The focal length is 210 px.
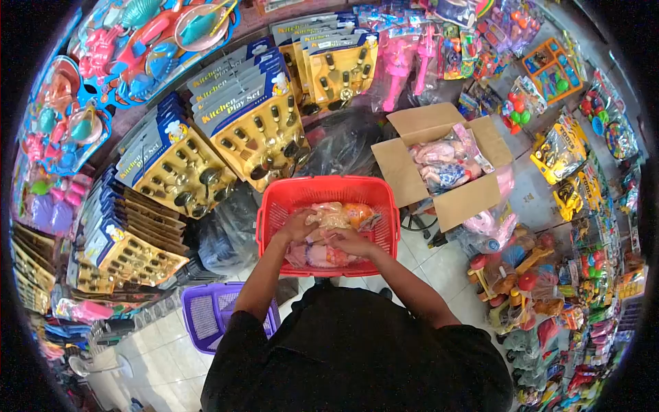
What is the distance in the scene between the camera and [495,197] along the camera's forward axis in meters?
0.731

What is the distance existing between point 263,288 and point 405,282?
12.57 inches

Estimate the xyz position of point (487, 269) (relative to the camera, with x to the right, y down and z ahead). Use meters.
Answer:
(1.072, 0.394, 1.131)

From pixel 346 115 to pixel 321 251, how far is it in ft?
2.647

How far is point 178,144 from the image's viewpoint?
48.0 centimetres

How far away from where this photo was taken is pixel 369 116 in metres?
1.115

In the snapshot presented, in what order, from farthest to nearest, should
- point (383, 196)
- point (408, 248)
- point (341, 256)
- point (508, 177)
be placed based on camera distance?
point (408, 248), point (508, 177), point (341, 256), point (383, 196)

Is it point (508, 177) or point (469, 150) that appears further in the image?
point (508, 177)

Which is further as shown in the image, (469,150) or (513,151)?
(513,151)

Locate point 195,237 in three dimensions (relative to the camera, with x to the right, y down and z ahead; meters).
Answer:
(-0.765, 0.142, 1.001)

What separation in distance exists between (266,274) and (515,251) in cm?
156.3

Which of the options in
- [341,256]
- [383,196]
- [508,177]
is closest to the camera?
[383,196]

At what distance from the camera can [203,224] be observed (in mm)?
1024

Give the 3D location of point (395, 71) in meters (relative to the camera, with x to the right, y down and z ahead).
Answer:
(0.222, -0.490, 0.593)

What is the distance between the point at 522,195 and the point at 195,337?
6.947ft

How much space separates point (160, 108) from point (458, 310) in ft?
7.073

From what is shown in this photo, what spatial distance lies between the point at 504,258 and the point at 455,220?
0.842 meters

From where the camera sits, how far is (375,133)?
1.145m

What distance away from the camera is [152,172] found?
45.8 centimetres

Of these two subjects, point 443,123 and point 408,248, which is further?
point 408,248

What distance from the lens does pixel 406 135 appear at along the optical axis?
77.1 centimetres

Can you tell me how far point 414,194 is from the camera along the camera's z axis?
2.320 ft

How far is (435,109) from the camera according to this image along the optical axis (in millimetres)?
781
